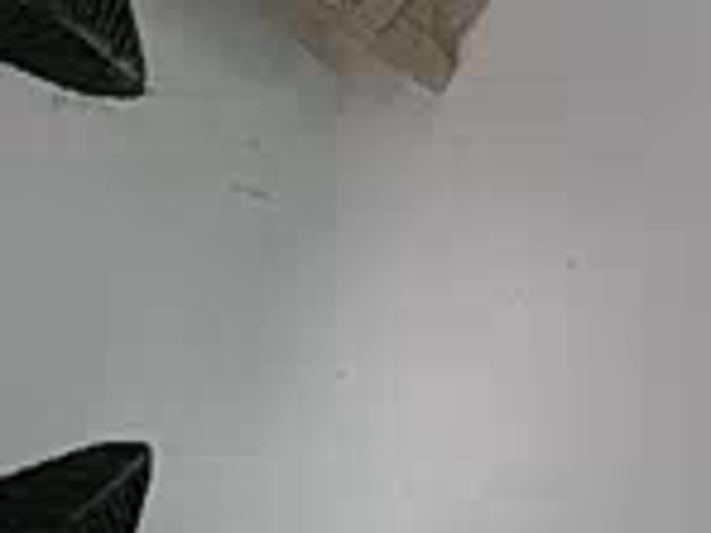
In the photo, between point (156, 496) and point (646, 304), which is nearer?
point (156, 496)

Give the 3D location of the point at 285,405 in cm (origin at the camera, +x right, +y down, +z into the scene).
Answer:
(-1.9, 4.2, 31.9)

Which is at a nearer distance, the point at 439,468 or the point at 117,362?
the point at 117,362

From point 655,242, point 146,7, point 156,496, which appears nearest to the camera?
point 146,7

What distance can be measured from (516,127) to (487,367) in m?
0.08

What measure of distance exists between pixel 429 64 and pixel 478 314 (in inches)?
3.44

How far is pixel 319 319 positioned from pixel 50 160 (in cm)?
8.7

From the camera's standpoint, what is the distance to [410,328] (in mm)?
328

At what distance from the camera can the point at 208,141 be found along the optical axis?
0.29 metres

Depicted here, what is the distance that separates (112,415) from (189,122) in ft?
0.27

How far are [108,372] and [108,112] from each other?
7.1cm

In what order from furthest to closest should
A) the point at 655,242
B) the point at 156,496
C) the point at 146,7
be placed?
the point at 655,242, the point at 156,496, the point at 146,7

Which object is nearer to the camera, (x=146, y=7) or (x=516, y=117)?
(x=146, y=7)

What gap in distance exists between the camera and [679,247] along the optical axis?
35.7 cm

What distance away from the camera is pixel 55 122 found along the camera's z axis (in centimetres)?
27.4

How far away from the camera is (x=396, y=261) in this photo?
0.32 metres

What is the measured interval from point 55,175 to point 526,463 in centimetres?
18.1

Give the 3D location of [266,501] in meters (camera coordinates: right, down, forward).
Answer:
(-0.026, 0.072, 0.326)

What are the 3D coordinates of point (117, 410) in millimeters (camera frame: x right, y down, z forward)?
(-64, 40, 301)

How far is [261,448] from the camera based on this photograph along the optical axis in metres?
0.32

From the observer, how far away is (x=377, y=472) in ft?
1.11

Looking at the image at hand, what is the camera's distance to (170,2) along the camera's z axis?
0.28 m

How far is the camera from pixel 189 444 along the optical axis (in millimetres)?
311
